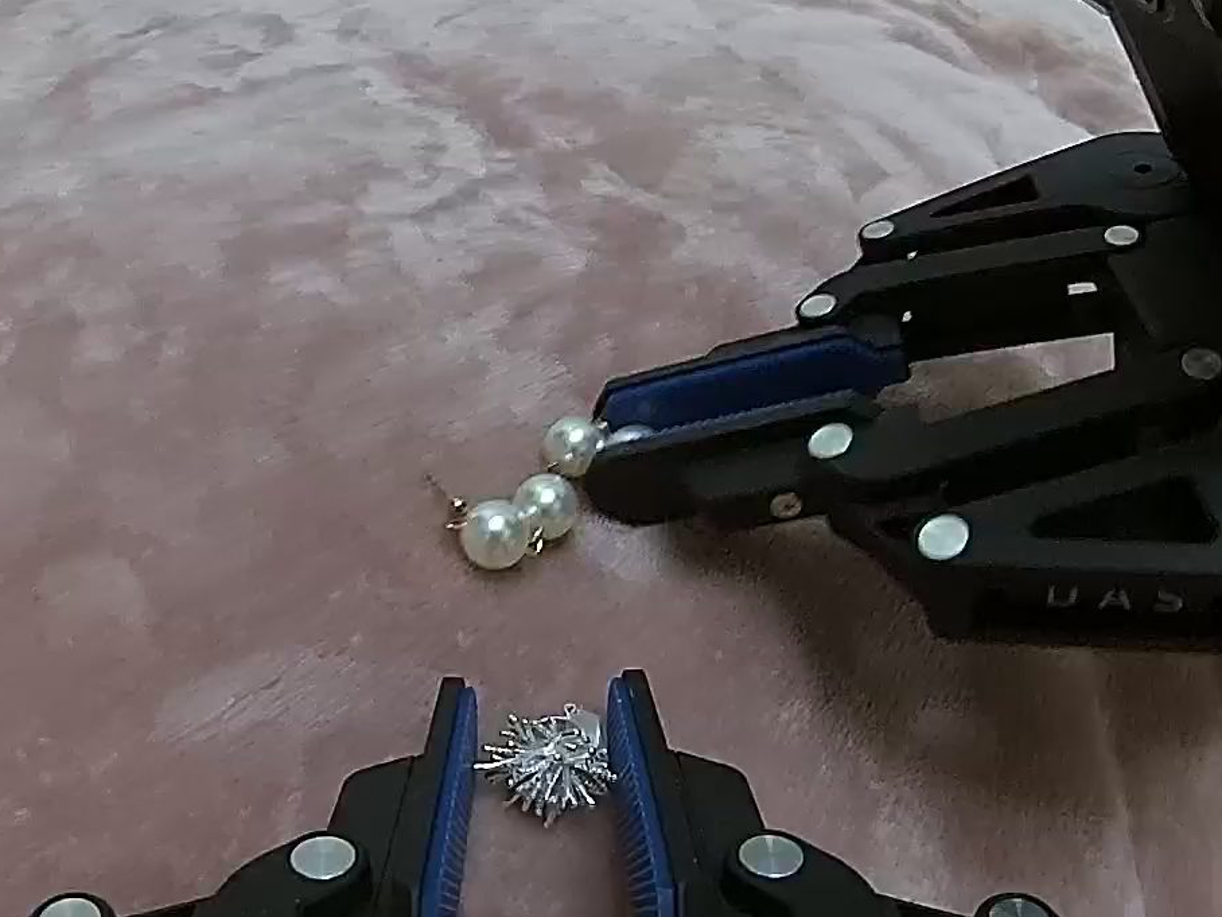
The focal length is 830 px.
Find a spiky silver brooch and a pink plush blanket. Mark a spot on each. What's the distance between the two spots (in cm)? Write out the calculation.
Spiky silver brooch: pixel (549, 761), depth ≈ 11.6 cm
Pink plush blanket: pixel (199, 216), depth ≈ 18.1 cm
Gap across the image ≈ 13.5 cm
Depth gap = 18.1 − 11.6 = 6.5 cm
Total distance = √(gap across the image² + depth gap²) = √(13.5² + 6.5²) = 15.0 cm
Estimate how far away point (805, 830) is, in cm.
11.8
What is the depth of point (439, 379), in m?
0.160
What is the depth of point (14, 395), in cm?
13.9
